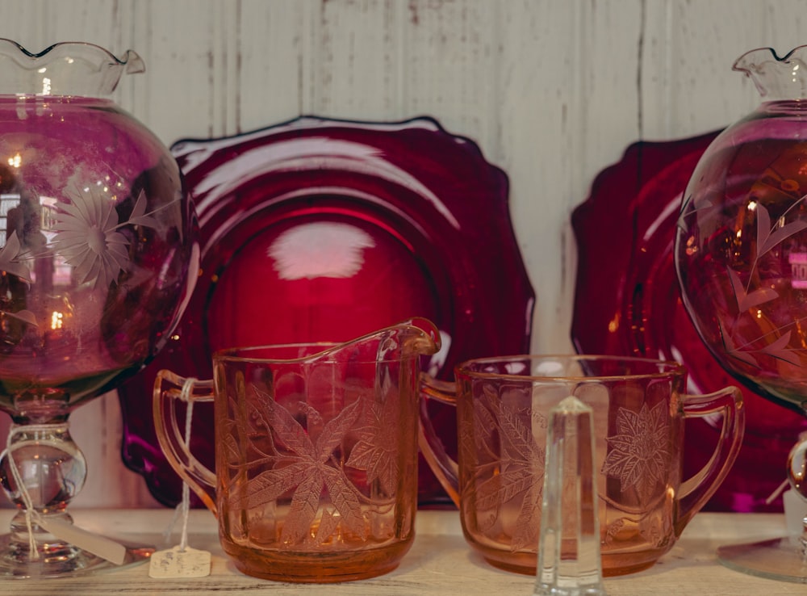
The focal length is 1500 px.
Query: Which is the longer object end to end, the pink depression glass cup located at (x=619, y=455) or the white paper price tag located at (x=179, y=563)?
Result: The pink depression glass cup
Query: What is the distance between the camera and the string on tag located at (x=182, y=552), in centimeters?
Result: Roughly 62.7 cm
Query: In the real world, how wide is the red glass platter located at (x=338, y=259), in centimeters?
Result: Roughly 21.2 cm
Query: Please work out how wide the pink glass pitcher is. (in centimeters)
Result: Roughly 12.0 cm
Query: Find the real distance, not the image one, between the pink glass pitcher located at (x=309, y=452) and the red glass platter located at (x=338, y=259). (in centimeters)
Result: Roughly 15.2 cm
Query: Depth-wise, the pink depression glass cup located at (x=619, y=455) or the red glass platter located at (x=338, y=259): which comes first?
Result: The pink depression glass cup
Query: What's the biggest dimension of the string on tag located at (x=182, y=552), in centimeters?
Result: Roughly 8.2 cm
